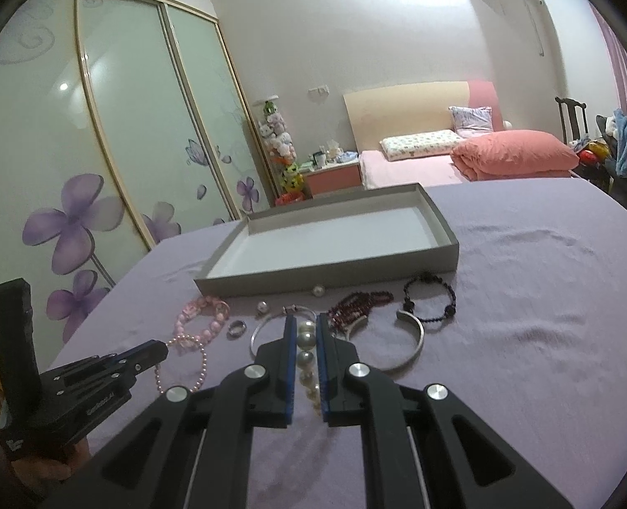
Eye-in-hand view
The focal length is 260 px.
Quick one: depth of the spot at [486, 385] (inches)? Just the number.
5.2
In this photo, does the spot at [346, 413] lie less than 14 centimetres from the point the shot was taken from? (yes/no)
Yes.
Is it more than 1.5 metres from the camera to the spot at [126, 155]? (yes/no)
No.
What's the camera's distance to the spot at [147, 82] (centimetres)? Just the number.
91.1
